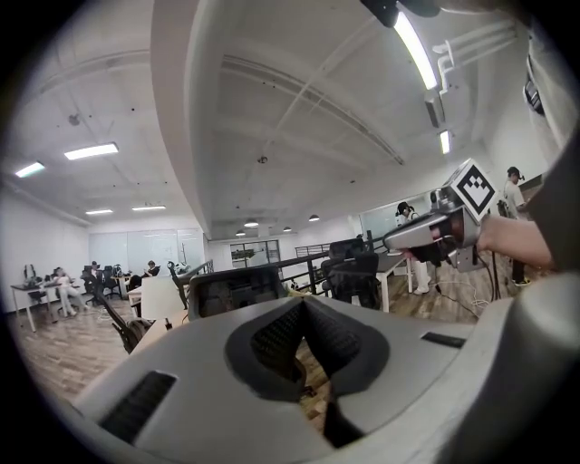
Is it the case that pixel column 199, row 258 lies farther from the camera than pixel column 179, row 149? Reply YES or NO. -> YES
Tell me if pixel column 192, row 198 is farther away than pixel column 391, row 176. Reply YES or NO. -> NO
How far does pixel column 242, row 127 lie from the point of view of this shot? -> I'd estimate 2.16 meters.
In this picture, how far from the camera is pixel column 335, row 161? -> The depth is 3.84 meters.
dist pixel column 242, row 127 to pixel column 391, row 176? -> roughly 4.93 meters
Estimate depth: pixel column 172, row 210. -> Depth: 3.99 meters.
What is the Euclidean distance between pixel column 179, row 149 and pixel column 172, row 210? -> About 4.58 meters, straight-line.
